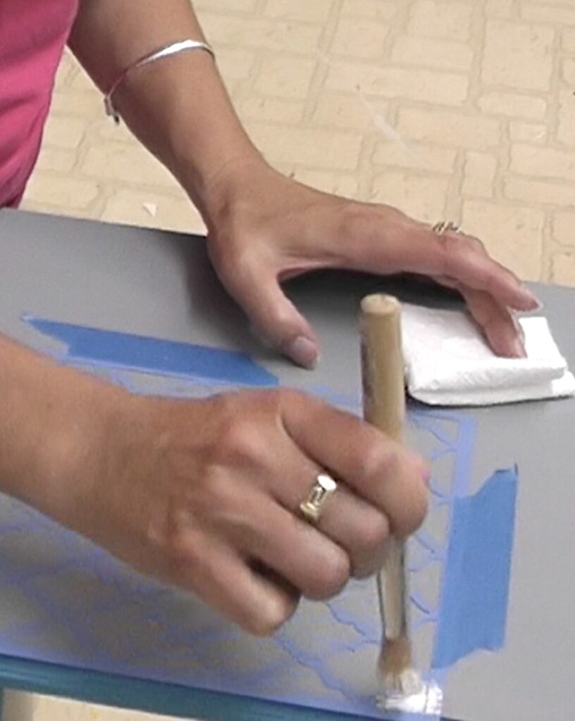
Can you measure the silver bracelet at (147, 61) to the blue painter's tape at (153, 354)? I need it in meters.
About 0.177 m.

What does the stencil brush measure lengthwise? I need it in meters.
About 0.138 m.

Give the 3D distance separating the stencil brush at (392, 424) and the gold ring at (318, 498). I need it in meters.
About 0.036 m.

Which is nearest the camera out of the silver bracelet and the stencil brush?
The stencil brush.

